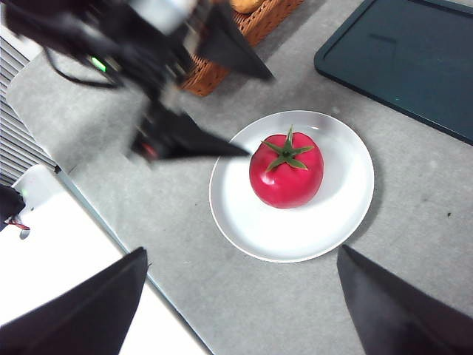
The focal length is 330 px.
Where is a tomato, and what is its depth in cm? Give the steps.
Pixel: (286, 169)
Edge pixels: (269, 205), (304, 134)
Apparent size = √((304 − 269)² + (205 − 134)²) = 79 px
Physical size ≈ 8.2 cm
Distance = focal length × physical size ÷ apparent size = 330 × 8.2 ÷ 79 = 34.3 cm
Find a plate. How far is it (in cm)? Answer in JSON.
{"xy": [325, 230], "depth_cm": 34.9}
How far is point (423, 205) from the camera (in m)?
0.33
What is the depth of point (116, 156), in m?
0.50
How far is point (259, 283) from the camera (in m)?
0.35
